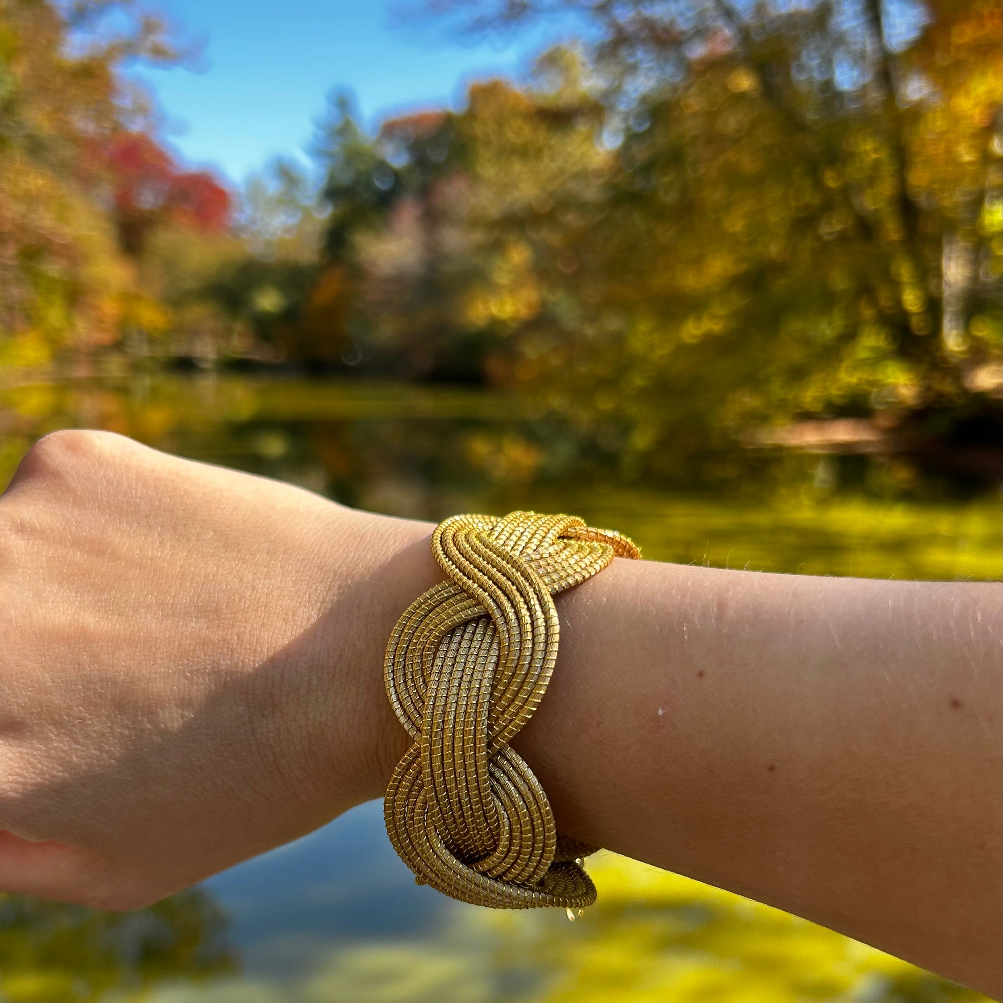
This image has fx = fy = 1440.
> Need depth of the woven gold bracelet located at (x=482, y=707) from the camera.
22.7 centimeters
> Please tell me whether pixel (x=128, y=711) or pixel (x=827, y=757) is farther from the camera.
pixel (x=128, y=711)
> What's the distance from my viewpoint to pixel (x=771, y=779)?
21.5 centimeters
> Tell me the distance between the camera and pixel (x=332, y=648).
26.2 centimeters
> Estimate how far the woven gold bracelet located at (x=482, y=707) lies from pixel (x=128, y=711) in the physical scene.
7.5 centimeters
